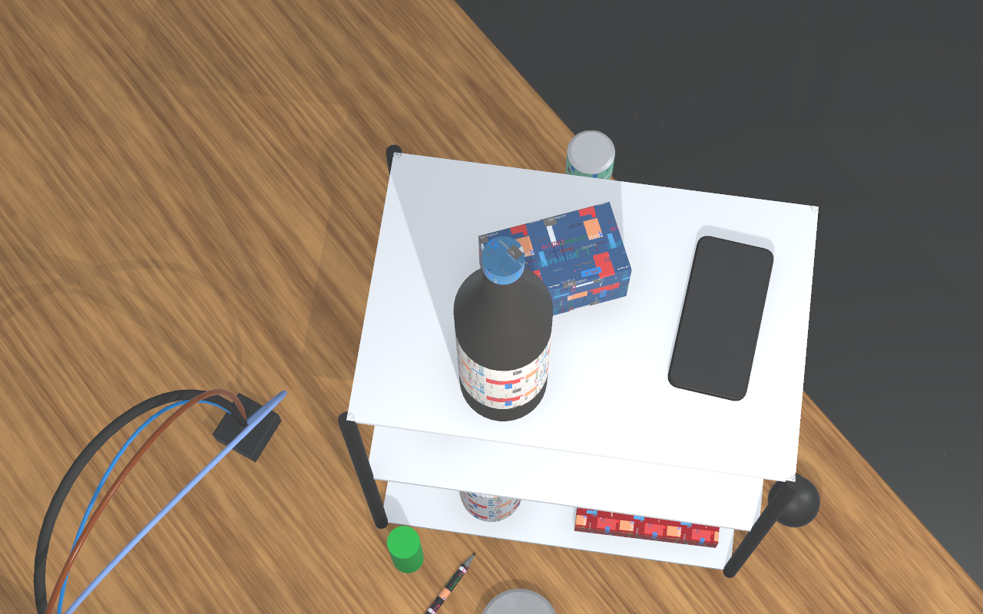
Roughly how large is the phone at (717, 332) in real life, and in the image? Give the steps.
True size ~ 14.2 cm
Edge pixels: (704, 393), (738, 243)
Apparent size = sqrt((738 - 704)**2 + (393 - 243)**2) = 154 px
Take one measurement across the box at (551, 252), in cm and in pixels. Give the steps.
True size ~ 8.6 cm
Edge pixels: (543, 219), (567, 311)
Apparent size = sqrt((567 - 543)**2 + (311 - 219)**2) = 95 px
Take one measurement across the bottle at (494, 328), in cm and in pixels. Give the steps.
True size ~ 7.3 cm
Edge pixels: (455, 328), (551, 328)
Apparent size = 551 - 455 = 96 px
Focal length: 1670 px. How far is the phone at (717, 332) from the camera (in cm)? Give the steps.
Depth = focal length * true size / apparent size = 1670 * 14.2 / 154 = 154.0 cm
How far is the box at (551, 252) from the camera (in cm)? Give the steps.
Depth = focal length * true size / apparent size = 1670 * 8.6 / 95 = 151.2 cm
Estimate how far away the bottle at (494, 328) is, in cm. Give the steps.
Depth = focal length * true size / apparent size = 1670 * 7.3 / 96 = 127.0 cm
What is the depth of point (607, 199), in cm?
150.0
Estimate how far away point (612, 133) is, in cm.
295.2
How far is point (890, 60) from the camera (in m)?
2.995
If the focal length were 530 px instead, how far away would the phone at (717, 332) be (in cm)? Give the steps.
Depth = focal length * true size / apparent size = 530 * 14.2 / 154 = 48.9 cm
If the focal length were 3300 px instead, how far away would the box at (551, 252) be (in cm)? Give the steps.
Depth = focal length * true size / apparent size = 3300 * 8.6 / 95 = 298.7 cm
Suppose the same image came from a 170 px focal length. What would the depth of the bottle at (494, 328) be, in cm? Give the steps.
Depth = focal length * true size / apparent size = 170 * 7.3 / 96 = 12.9 cm
